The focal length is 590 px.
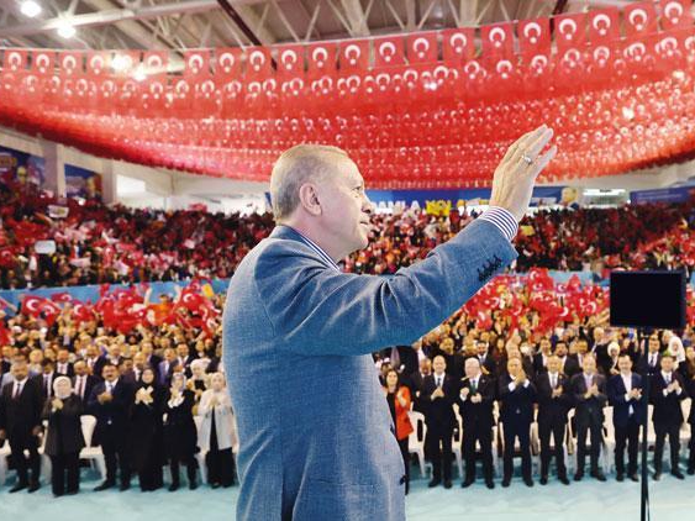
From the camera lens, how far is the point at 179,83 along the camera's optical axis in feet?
31.5

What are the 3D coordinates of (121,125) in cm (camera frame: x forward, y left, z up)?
(1309, 495, 296)

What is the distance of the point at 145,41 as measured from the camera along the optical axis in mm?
15083

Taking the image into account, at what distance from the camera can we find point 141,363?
7575 mm

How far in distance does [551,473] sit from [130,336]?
7.61 meters

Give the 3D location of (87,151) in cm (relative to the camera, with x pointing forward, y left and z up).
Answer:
(1697, 738, 310)

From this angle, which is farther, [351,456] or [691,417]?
[691,417]

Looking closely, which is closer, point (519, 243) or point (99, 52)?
point (99, 52)

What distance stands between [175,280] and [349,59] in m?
11.8

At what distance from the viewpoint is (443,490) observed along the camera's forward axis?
6.48m

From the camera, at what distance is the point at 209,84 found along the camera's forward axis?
9.41 m

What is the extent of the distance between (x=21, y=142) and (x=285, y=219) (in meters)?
21.8

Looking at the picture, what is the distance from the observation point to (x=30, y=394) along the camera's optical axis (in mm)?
6770

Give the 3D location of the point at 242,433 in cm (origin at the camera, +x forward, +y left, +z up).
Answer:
(124, 22, -36)

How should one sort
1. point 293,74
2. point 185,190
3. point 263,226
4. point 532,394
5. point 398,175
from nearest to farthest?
point 532,394 < point 293,74 < point 398,175 < point 263,226 < point 185,190

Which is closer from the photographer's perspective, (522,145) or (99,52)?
(522,145)

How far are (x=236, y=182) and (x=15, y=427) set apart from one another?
23294 mm

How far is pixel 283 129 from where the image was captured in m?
13.0

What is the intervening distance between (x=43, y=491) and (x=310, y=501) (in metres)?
6.89

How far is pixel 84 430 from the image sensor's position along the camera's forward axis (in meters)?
8.69

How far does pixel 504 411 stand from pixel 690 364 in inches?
108

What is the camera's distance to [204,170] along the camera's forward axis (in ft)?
67.2

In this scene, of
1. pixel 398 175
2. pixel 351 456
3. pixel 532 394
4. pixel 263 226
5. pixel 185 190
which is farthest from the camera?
pixel 185 190
